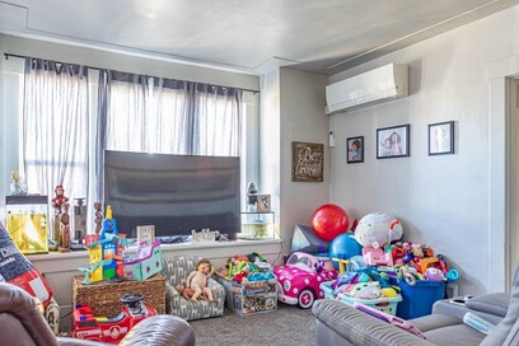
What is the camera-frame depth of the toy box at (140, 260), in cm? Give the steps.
Edge pixels: (124, 275), (161, 253)
Real span across the view ~ 34.7 cm
Span in pixels = sqrt((161 - 124)**2 + (275 - 253)**2) = 43 px
Focal length ~ 380 px
Distance from the camera = focal length * real span / span in pixels = 380 * 34.7 / 43 = 306.7 cm
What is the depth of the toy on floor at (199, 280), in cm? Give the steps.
Edge pixels: (201, 260), (201, 299)
Real span across the view ~ 35.7 cm
Span in pixels = 299 - 260 = 39 px
Distance from the camera = focal length * real span / span in pixels = 380 * 35.7 / 39 = 347.8 cm
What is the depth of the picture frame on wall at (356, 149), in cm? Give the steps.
Edge pixels: (355, 136), (355, 163)
Real span across the view ~ 30.4 cm
Span in pixels = 163 - 136 = 27 px
Distance from the camera = focal length * real span / span in pixels = 380 * 30.4 / 27 = 427.9 cm
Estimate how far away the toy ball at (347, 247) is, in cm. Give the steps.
Edge pixels: (329, 247), (362, 247)
Real span across the view ~ 32.7 cm
Span in pixels = 362 - 329 = 33 px
Distance from the camera = focal length * real span / span in pixels = 380 * 32.7 / 33 = 376.5 cm
